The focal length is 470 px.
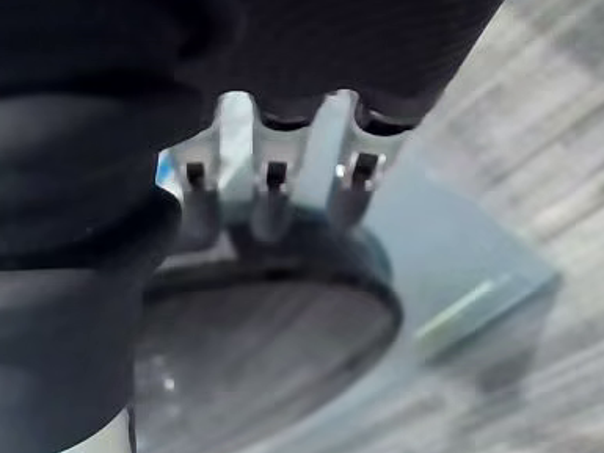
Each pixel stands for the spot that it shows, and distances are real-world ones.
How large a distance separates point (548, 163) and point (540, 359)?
240mm

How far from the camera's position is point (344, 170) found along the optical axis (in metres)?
0.14

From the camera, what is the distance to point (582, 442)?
0.55 m

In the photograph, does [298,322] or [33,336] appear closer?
[33,336]

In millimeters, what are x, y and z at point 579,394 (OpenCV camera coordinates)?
(320, 196, 561)

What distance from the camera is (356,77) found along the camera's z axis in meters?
0.09

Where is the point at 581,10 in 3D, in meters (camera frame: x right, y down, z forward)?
(0.331, -0.255, 0.635)

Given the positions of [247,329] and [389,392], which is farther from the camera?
[389,392]

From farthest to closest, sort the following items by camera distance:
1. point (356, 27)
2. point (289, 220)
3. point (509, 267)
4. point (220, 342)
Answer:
point (509, 267) > point (220, 342) > point (289, 220) > point (356, 27)

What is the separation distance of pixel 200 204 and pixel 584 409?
0.58m

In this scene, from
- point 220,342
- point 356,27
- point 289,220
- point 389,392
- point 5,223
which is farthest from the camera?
point 389,392

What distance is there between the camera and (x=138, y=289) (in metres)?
0.06

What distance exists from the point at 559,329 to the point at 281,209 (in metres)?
0.54

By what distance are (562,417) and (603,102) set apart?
370 millimetres

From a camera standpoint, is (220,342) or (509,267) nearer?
(220,342)

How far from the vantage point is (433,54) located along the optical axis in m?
0.09

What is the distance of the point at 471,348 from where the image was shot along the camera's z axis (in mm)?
639

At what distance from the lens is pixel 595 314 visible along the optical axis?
1.865 ft

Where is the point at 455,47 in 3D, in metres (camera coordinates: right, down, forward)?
(0.026, -0.030, 0.088)

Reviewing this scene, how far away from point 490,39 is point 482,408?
0.49 metres

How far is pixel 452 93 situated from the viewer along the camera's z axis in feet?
2.35

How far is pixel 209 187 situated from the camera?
14.2 centimetres

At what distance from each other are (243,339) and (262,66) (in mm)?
172
